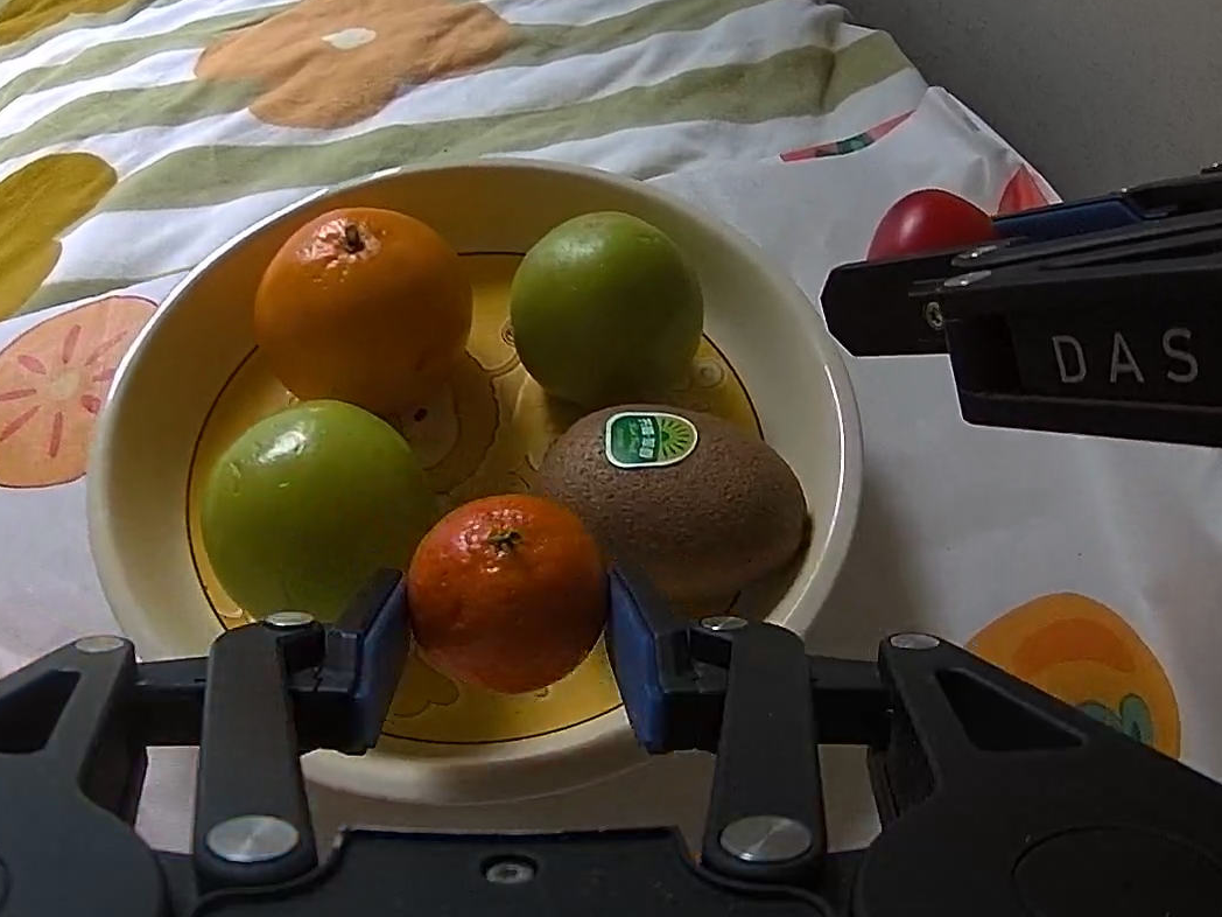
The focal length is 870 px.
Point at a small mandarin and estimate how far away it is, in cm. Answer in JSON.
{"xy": [503, 575], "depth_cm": 13.6}
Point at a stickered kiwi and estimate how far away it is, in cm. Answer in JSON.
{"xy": [678, 505], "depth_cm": 18.5}
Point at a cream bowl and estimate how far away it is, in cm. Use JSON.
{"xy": [829, 377], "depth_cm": 21.7}
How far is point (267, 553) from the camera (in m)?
0.17
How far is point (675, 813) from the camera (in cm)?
18.2
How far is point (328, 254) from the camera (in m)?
0.22
